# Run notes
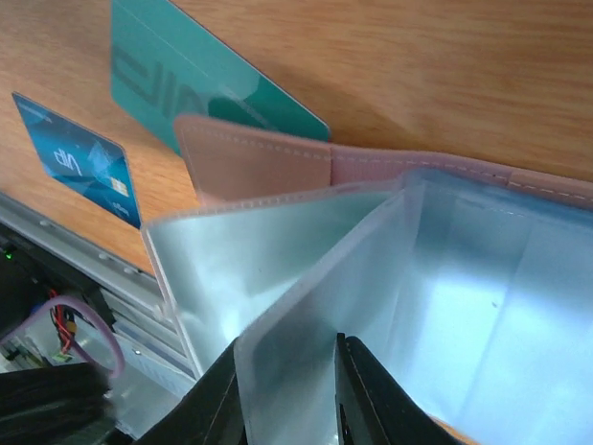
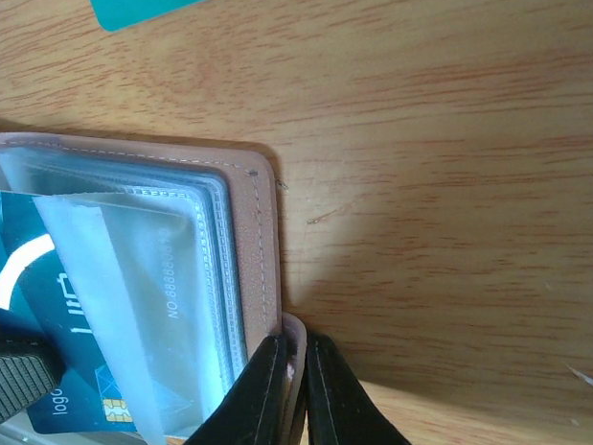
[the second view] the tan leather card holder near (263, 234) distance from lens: 8.4 centimeters
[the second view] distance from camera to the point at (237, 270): 8.8 centimeters
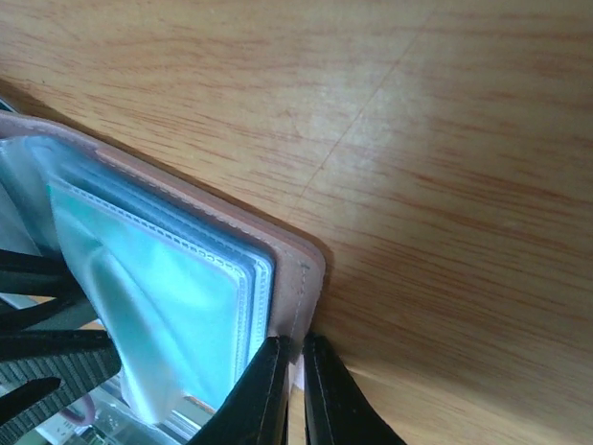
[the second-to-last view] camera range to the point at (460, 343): 7.8 centimeters
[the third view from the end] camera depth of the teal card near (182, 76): 12.3 centimeters
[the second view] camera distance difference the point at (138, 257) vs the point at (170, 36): 2.2 centimeters
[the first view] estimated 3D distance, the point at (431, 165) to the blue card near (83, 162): 18.0 centimeters
